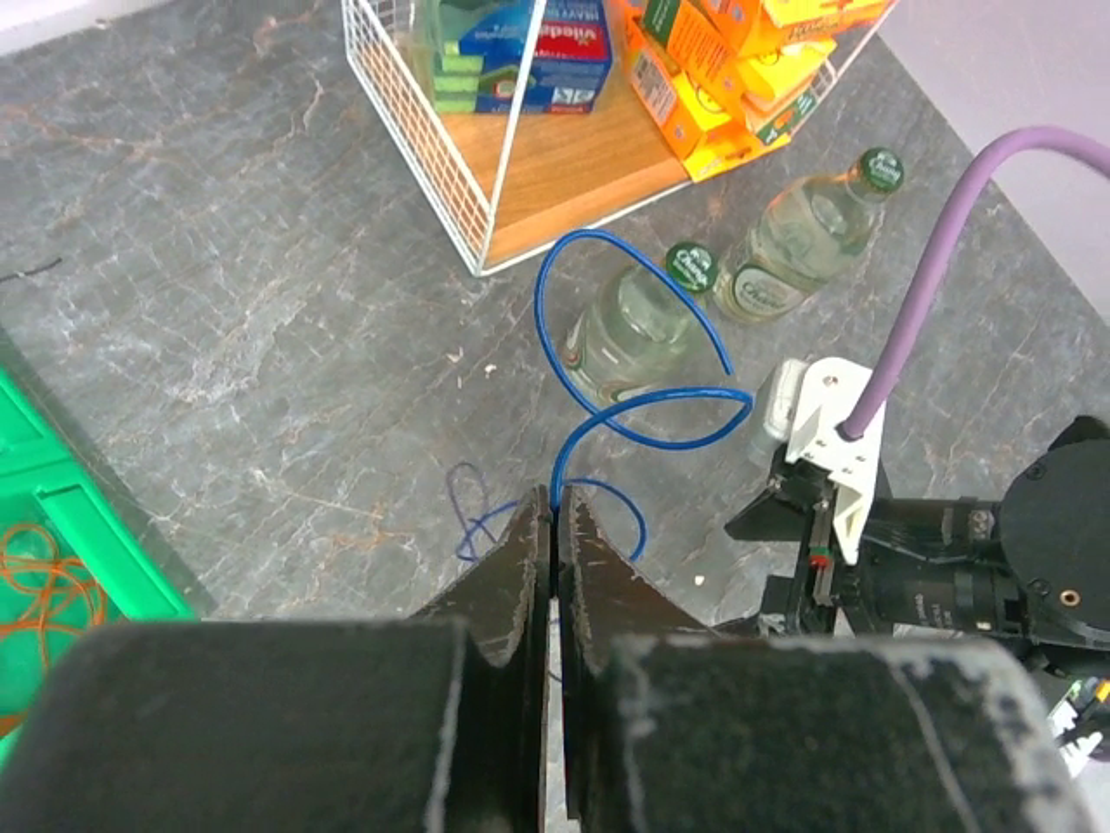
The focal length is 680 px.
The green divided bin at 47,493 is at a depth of 350 mm.
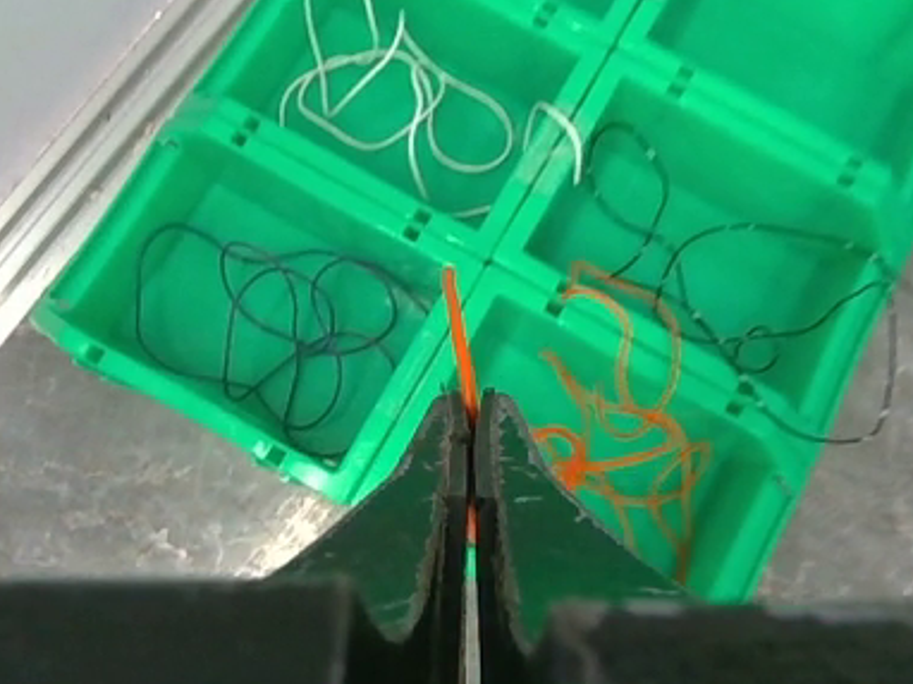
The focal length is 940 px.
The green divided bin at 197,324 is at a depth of 473 mm.
